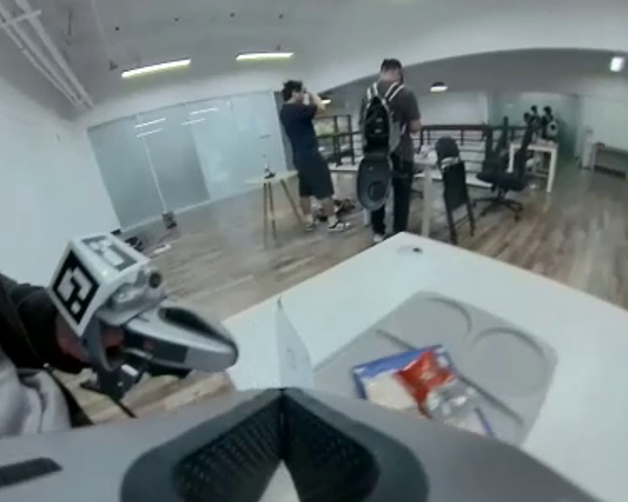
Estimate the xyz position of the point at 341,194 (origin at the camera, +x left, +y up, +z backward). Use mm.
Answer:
(-459, 933, -4131)

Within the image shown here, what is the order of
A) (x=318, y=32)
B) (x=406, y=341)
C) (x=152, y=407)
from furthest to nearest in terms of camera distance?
(x=318, y=32)
(x=152, y=407)
(x=406, y=341)

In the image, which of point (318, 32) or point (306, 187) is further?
point (318, 32)

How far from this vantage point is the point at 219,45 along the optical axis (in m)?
4.50

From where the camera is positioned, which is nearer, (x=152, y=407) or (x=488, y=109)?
(x=152, y=407)

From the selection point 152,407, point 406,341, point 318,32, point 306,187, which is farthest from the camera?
point 318,32

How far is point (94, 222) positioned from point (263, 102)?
14.833 feet

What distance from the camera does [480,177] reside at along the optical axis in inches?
111.77

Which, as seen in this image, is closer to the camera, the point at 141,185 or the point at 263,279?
the point at 263,279

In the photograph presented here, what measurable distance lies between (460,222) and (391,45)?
348.2 cm

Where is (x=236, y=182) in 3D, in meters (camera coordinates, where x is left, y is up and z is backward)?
(1.814, 1.641, -5.714)

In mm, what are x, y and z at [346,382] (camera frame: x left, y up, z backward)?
(-34, -129, -231)

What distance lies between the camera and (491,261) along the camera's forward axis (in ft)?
1.77

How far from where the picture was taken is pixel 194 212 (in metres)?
4.80

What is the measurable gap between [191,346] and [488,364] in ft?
0.94

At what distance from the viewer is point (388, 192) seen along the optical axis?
2.01 metres

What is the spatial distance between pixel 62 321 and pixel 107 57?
613.3 centimetres

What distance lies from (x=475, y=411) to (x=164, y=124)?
6.16 m

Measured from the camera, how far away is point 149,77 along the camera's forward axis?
160.87 inches

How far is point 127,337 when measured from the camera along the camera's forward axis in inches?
7.30

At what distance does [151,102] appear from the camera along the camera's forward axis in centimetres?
426.0

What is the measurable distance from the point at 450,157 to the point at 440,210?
1.03 meters

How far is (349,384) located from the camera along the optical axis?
229mm
